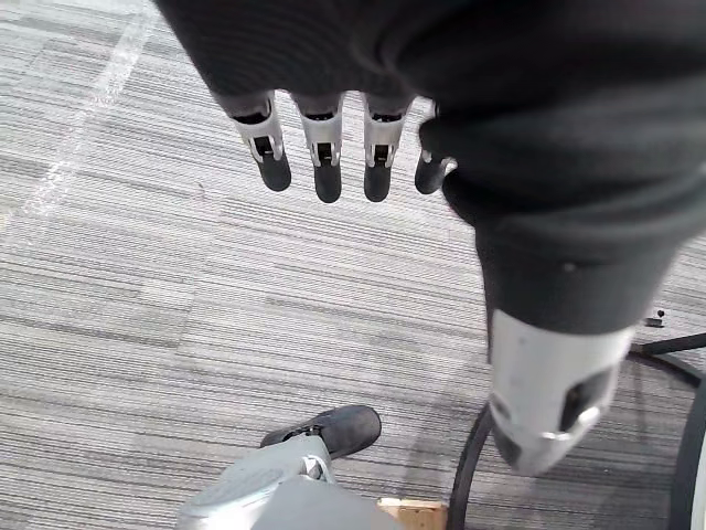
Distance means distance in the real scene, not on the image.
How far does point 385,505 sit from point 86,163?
758 millimetres

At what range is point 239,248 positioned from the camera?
59.0 cm

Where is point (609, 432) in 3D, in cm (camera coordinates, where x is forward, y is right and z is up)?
(58.2, 43.1, -27.4)

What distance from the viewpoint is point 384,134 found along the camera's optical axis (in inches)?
5.96

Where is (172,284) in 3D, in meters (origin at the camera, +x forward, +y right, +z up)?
(0.550, -0.312, -0.015)

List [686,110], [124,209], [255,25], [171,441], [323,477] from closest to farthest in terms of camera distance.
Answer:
[686,110] → [255,25] → [323,477] → [171,441] → [124,209]

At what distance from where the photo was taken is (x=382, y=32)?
5.8cm

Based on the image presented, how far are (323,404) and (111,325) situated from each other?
13.74 inches

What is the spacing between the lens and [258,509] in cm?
19.3

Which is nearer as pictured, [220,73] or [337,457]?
[220,73]

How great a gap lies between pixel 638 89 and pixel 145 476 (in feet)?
2.033

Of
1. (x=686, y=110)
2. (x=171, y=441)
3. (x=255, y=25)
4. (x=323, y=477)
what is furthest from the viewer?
(x=171, y=441)

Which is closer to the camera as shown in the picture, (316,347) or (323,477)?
(323,477)

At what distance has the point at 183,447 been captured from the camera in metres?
0.482

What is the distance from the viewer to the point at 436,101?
0.199 ft

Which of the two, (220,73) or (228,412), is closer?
(220,73)

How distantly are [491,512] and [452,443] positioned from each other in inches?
4.41

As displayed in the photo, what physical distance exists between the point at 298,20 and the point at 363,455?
0.560m

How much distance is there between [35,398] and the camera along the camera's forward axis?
1.543 feet

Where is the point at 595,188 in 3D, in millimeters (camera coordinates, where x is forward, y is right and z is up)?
(49, 34, 13)

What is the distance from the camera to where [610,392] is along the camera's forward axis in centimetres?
7.8

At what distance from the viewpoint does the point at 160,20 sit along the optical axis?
29.26 inches

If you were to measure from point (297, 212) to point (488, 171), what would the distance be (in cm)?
60.4
